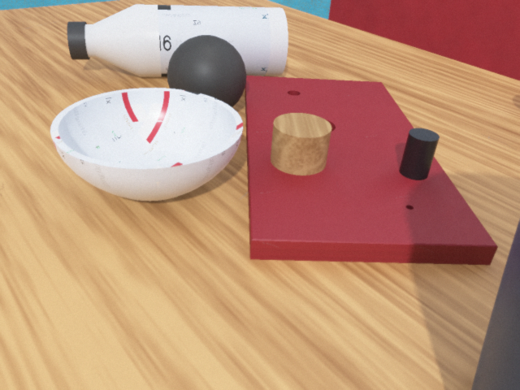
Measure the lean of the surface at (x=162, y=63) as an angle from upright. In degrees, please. 21 deg
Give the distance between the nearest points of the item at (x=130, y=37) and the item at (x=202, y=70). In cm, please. 2.7 cm
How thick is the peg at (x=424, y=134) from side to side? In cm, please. 1.7 cm
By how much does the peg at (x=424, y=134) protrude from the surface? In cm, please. 2.5 cm
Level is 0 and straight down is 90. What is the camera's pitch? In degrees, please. 33 deg
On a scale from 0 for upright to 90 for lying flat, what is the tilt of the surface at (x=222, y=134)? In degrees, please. 30 deg
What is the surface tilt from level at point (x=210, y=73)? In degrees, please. 65 deg
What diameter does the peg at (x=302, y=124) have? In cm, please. 3.3 cm
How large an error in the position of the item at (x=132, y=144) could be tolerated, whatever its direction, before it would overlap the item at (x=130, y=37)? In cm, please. 10.2 cm
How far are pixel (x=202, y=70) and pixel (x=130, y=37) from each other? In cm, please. 9.7 cm
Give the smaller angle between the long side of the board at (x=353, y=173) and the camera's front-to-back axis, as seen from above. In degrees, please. 5 deg
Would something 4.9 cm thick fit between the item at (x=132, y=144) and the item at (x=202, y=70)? no
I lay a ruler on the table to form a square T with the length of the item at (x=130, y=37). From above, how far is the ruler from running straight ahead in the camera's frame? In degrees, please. 11 deg
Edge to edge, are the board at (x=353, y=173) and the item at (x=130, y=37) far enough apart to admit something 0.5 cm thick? yes
